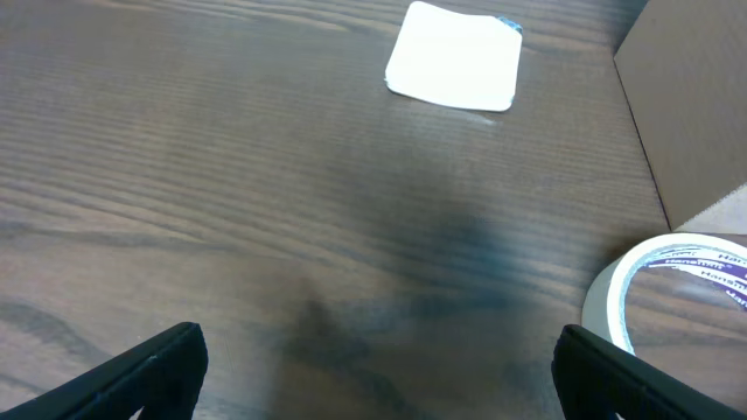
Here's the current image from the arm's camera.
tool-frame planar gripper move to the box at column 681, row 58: Right: 16 centimeters / up: 6 centimeters.
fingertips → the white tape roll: 17 centimeters.
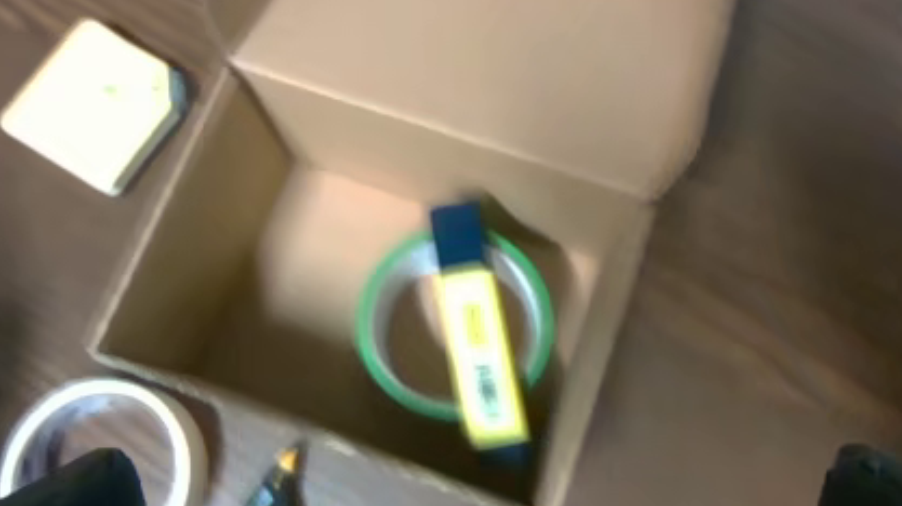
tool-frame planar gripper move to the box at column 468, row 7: Left: 0 centimeters / up: 4 centimeters.
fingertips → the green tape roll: 25 centimeters.
